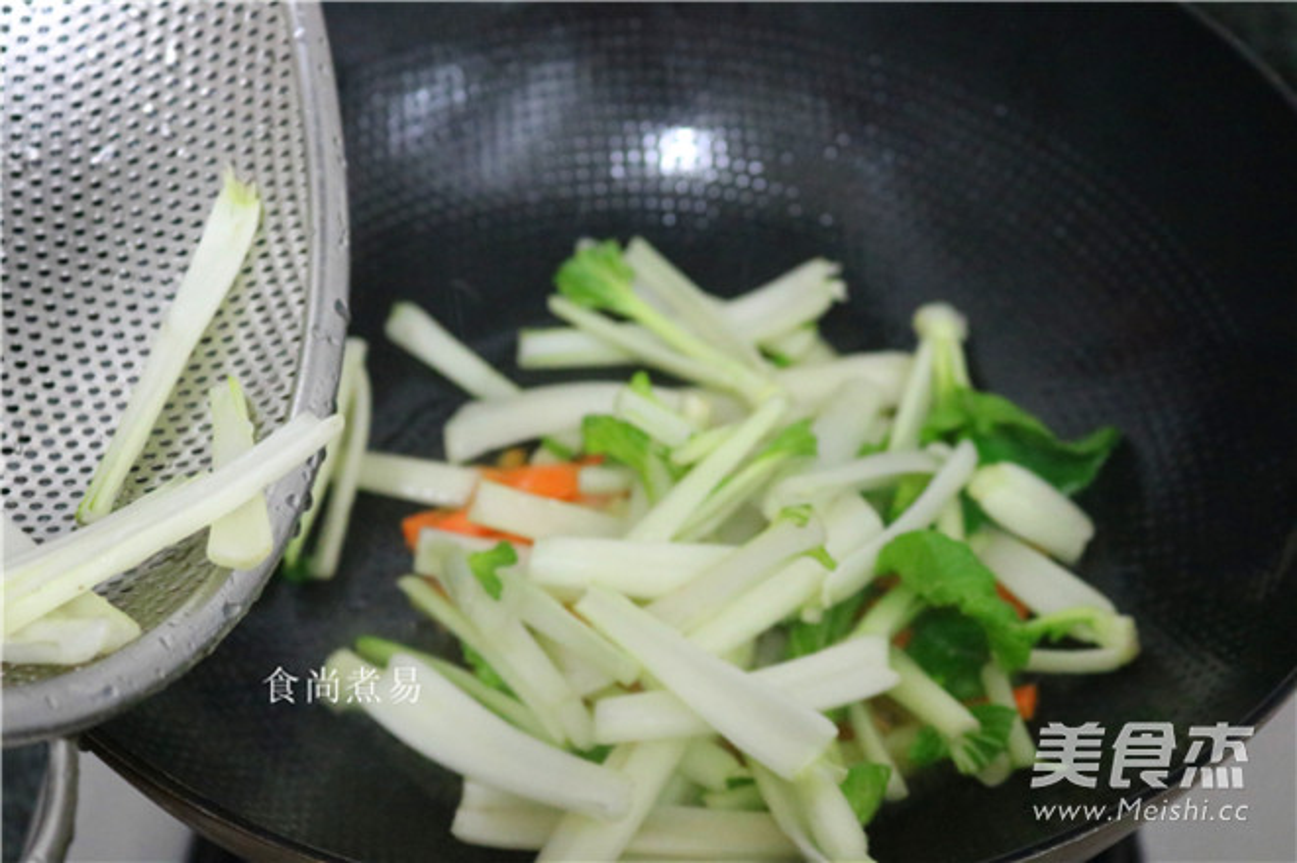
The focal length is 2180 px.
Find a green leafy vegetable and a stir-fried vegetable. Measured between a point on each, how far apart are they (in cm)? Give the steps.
Green leafy vegetable: pixel (619, 297), depth ≈ 58.0 cm
Stir-fried vegetable: pixel (175, 336), depth ≈ 46.2 cm
Offset across the image ≈ 9.3 cm
Depth offset = 58.0 - 46.2 = 11.8 cm
Straight-line distance = √(offset across the image² + depth offset²) = √(9.3² + 11.8²) = 15.0 cm
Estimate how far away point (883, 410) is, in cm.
57.5
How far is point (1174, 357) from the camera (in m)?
0.550
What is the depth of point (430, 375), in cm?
59.0
